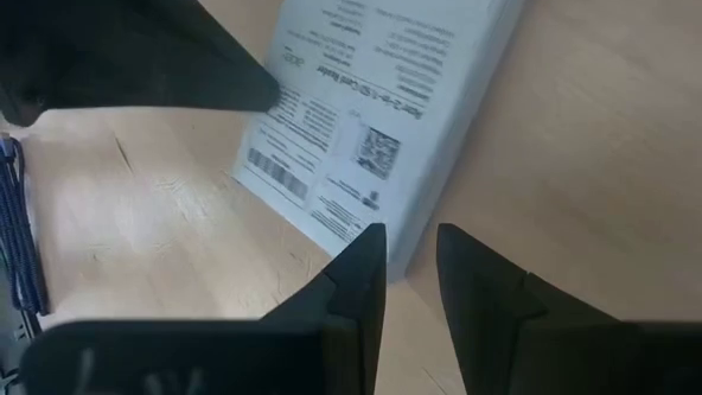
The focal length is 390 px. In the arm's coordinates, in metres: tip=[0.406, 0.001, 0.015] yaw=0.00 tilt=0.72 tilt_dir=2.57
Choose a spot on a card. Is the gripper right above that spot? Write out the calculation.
Card: pixel (402, 259)
Going straight down, the gripper lands at: (448, 237)
Error right in the image ≈ -0.014 m
Error up in the image ≈ -0.008 m
Image right, in the arm's axes = (cos(yaw), sin(yaw)) = (cos(0.00), sin(0.00)) = (1.000, 0.000)
Image up, in the arm's axes = (-sin(yaw), cos(yaw)) = (0.000, 1.000)
Move = error right × image right + error up × image up = -0.014 × (1.000, 0.000) + (-0.008) × (0.000, 1.000) = (-0.014, -0.008) m
Target = tip + move = (0.406, 0.001) + (-0.014, -0.008) = (0.392, -0.007) m
Distance to move = √((-0.014)² + (-0.008)²) = 0.016 m
Lined up (within 0.02 m)? 0.016 < 0.02, so yes
